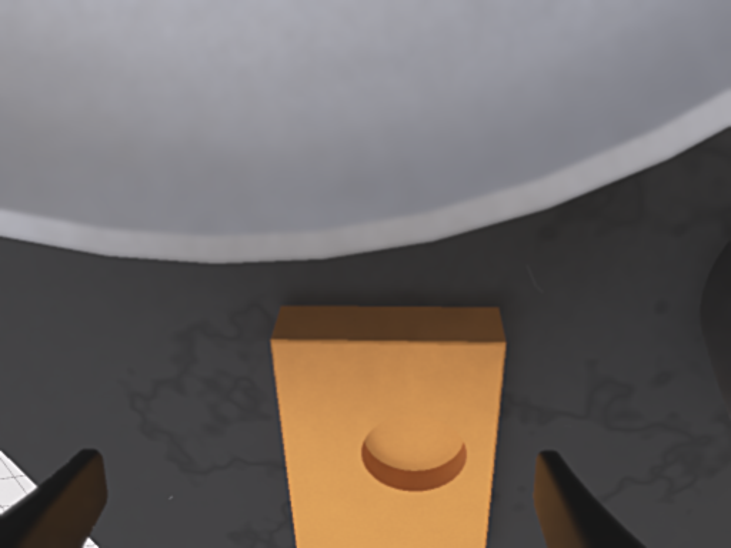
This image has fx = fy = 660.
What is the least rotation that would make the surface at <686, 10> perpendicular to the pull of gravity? about 69°
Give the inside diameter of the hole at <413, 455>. about 1.0 in
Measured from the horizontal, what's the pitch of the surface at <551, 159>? about 89°
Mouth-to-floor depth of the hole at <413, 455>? about 0.3 in
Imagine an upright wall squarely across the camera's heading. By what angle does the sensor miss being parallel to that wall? about 59°
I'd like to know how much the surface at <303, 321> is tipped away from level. about 90°
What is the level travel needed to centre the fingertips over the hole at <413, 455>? about 1.4 in
